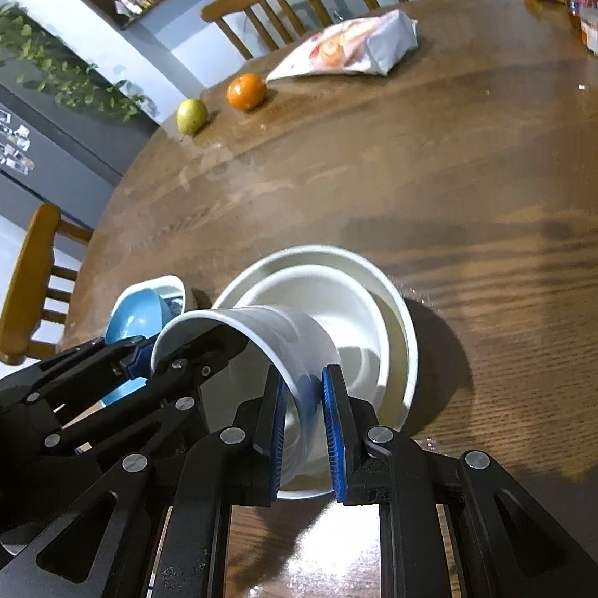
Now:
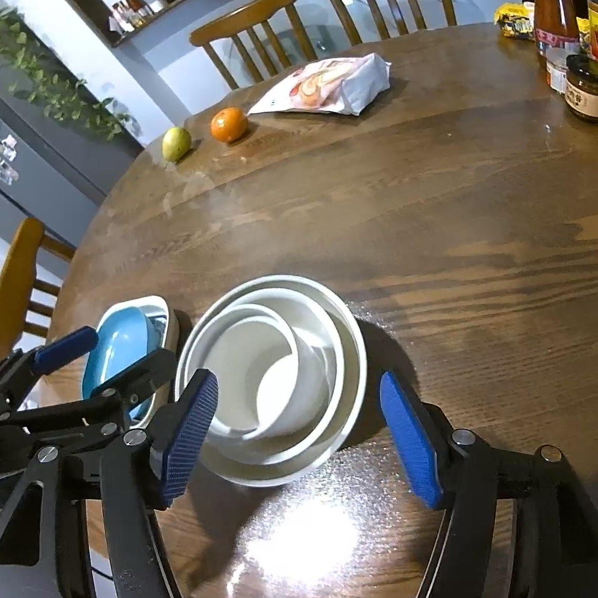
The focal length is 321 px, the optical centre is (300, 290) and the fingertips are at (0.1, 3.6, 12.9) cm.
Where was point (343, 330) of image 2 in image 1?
[385, 311]
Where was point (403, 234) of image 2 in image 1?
[445, 198]
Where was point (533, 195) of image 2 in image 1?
[584, 158]
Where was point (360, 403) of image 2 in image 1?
[411, 394]
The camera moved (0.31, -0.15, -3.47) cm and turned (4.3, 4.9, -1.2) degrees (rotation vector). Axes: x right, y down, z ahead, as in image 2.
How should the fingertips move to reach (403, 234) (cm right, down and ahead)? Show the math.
Match in image 1: (445, 198)
Lens distortion: too large to triangulate
Estimated depth ≈ 26.6 cm
Right of the camera ≈ 9.0 cm
Down from the camera ≈ -4.9 cm
Offset = (right, down, depth) − fingertips = (9.0, -4.9, 26.6) − (0.1, 3.6, 12.9) = (8.9, -8.5, 13.7) cm
If I closed now, would that point be between the fingertips? no
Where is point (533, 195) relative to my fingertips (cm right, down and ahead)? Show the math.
Match in image 1: (584, 158)
Lens distortion: too large to triangulate
Estimated depth ≈ 22.5 cm
Right of the camera ≈ 21.2 cm
Down from the camera ≈ -8.7 cm
Offset = (right, down, depth) − fingertips = (21.2, -8.7, 22.5) − (0.1, 3.6, 12.9) = (21.1, -12.3, 9.6) cm
If I closed now, would that point be between the fingertips? no
